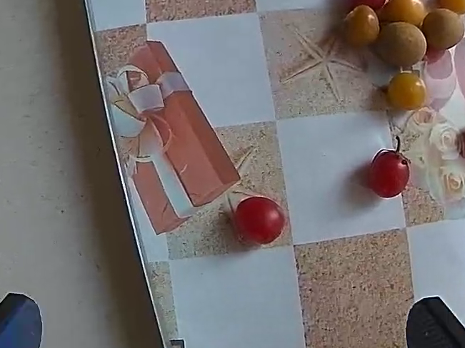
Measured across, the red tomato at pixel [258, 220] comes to 2.4 centimeters.
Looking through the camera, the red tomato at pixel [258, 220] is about 20.8 centimeters away.
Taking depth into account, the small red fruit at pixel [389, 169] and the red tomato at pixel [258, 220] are 7.1 centimeters apart.
